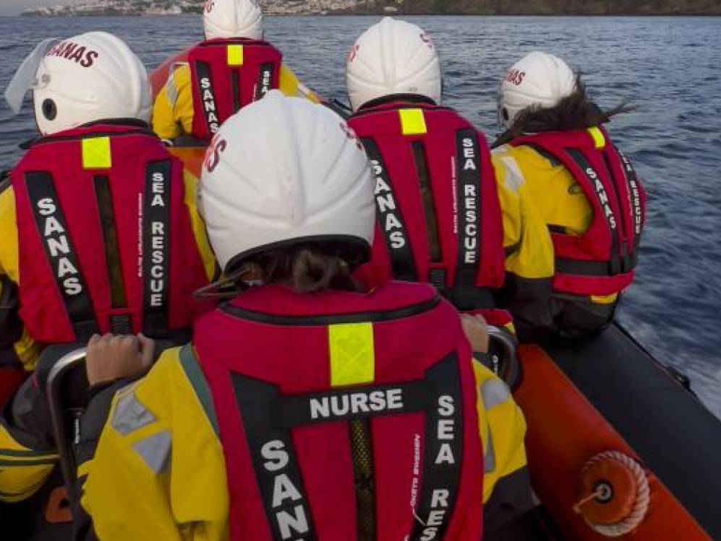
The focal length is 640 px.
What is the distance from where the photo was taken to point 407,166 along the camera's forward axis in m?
1.97

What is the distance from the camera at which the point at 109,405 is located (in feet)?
3.77

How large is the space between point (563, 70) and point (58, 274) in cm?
208

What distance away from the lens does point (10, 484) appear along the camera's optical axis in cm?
186

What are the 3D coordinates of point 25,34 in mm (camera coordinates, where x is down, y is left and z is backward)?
(-10711, 15226, -28256)

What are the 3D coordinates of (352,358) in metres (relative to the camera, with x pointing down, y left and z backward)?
(0.13, 0.01, -0.94)

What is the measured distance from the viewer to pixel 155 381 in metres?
0.99

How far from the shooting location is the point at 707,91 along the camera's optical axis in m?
13.5

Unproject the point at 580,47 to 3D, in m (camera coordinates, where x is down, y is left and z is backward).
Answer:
(-8.12, -7.98, -23.94)

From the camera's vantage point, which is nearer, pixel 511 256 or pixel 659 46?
pixel 511 256

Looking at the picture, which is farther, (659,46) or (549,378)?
(659,46)

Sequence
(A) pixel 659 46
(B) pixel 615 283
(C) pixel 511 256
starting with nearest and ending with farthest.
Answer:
(C) pixel 511 256, (B) pixel 615 283, (A) pixel 659 46

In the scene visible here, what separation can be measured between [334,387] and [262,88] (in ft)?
12.9

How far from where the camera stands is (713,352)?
14.6 ft

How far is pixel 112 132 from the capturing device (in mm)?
1770

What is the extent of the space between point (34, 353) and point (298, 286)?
1.26 m

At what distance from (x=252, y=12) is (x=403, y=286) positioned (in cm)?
425

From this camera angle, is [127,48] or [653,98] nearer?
[127,48]

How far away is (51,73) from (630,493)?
1.98 meters

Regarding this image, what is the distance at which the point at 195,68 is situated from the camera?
4487 millimetres

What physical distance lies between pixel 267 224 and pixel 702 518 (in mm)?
1535

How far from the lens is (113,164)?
1697 mm

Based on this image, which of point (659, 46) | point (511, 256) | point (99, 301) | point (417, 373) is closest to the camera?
point (417, 373)
